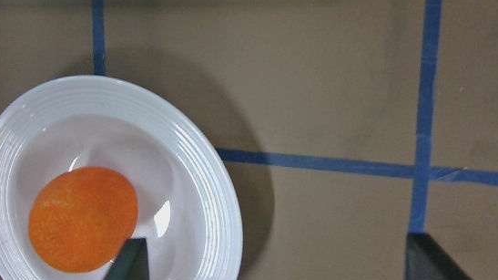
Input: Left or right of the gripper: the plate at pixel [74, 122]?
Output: Confirmed: left.
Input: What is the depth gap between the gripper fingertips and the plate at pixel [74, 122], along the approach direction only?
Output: About 16.3 cm, forward only.
